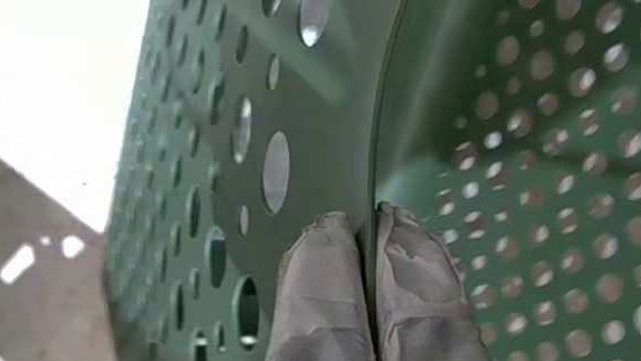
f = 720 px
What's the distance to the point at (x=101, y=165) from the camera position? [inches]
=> Roughly 20.5 inches.
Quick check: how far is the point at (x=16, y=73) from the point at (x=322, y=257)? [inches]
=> Roughly 17.0 inches.
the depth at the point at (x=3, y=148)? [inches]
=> Roughly 20.1 inches.
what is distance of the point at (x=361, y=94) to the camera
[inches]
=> Roughly 5.8 inches.
